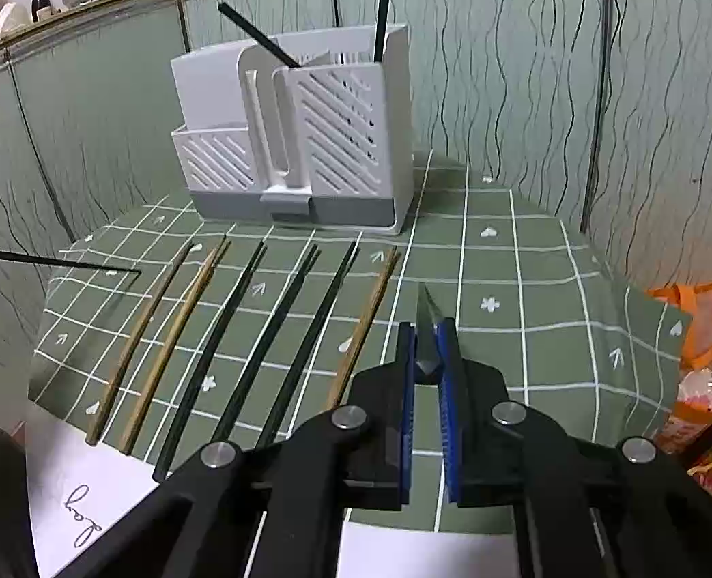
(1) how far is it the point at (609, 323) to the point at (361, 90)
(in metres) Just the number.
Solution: 0.262
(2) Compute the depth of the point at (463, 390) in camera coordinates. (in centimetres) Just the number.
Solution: 9.3
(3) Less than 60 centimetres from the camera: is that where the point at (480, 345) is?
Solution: Yes.
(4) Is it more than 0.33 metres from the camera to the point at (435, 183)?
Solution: Yes.
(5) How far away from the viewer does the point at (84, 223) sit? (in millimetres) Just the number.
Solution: 775
